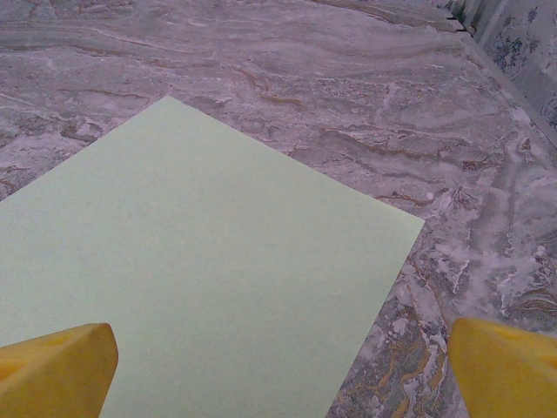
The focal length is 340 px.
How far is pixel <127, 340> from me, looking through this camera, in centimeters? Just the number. 14.4
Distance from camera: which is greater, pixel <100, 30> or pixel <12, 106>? pixel <100, 30>
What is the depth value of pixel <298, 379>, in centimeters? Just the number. 13.9
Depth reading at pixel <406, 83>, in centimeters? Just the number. 27.9
